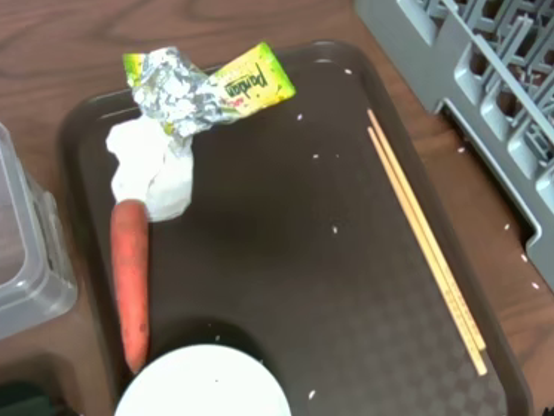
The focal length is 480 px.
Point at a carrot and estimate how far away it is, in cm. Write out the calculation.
Location: (129, 223)
Endpoints: (129, 199), (129, 367)
Apparent size = 367 - 199 = 168 px
Physical size ≈ 13.3 cm
Distance = focal length × physical size / apparent size = 480 × 13.3 / 168 = 38.0 cm
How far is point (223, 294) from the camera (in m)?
0.394
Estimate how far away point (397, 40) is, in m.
0.463
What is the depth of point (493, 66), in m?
0.372
